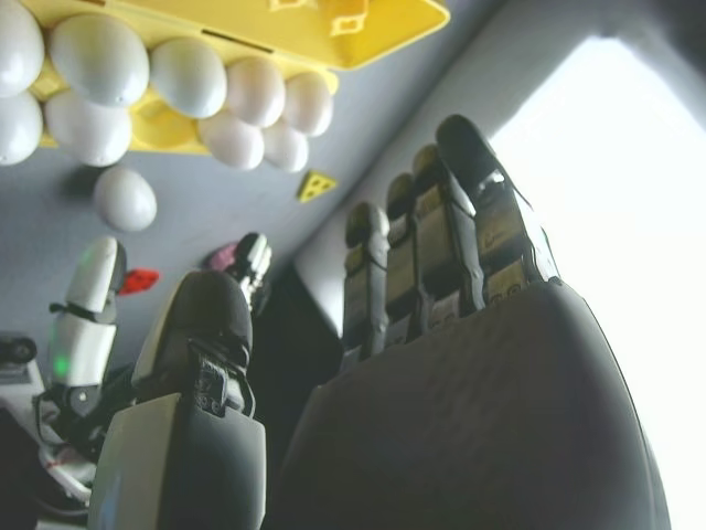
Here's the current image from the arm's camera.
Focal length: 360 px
camera range to the spot at 309,243 (metres):
0.579
shallower of the spot at 274,72 and the spot at 171,241:
spot at 274,72
viewer distance to the spot at 309,309 (metres):
0.624
estimated depth of the spot at 607,200 (metres):
0.325
lens-to-spot at 605,183 distance (metres):
0.320
the spot at 24,290 range from camera (metres):
0.328
estimated 3D distance, the spot at 309,309 to the spot at 607,200 (metres):
0.460
